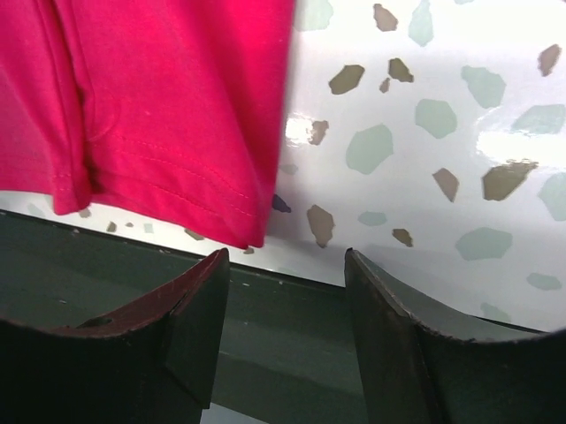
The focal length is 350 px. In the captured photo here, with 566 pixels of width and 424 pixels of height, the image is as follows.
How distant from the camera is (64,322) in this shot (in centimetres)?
25.9

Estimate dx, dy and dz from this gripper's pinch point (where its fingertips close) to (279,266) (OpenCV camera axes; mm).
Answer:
(-4, 6, 25)

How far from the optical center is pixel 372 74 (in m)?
0.124

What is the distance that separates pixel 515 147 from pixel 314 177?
2.90 inches

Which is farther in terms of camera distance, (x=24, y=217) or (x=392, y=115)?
(x=24, y=217)

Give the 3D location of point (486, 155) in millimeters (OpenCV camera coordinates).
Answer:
(70, -22, 122)

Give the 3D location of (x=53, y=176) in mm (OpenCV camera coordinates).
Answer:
(-113, -20, 165)

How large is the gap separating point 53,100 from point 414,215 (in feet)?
0.549

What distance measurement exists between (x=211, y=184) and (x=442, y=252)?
0.335 feet

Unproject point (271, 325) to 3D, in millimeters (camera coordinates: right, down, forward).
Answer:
(-10, 58, 188)

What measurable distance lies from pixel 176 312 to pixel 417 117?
103 mm

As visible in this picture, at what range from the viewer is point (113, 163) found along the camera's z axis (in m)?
0.174

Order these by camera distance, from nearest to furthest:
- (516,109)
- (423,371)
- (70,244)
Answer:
(423,371)
(516,109)
(70,244)

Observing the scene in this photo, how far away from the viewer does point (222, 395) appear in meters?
0.227

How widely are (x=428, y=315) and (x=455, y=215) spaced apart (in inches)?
2.72

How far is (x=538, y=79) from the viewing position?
0.356 feet

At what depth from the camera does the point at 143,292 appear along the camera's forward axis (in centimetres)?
21.4

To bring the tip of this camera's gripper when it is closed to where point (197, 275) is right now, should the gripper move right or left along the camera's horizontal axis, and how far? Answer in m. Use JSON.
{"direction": "left", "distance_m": 0.028}

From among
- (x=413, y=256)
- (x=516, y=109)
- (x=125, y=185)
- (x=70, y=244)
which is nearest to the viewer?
(x=516, y=109)

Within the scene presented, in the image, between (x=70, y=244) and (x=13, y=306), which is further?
(x=13, y=306)

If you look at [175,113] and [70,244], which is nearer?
[175,113]

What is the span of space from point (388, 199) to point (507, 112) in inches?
1.97

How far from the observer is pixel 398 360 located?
0.261 ft

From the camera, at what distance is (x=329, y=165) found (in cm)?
14.4

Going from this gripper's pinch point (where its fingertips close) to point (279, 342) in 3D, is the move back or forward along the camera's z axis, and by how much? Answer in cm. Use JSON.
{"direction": "forward", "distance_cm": 4.1}

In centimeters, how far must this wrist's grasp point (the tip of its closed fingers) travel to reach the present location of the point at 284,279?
2.9

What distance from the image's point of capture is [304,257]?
0.548 ft
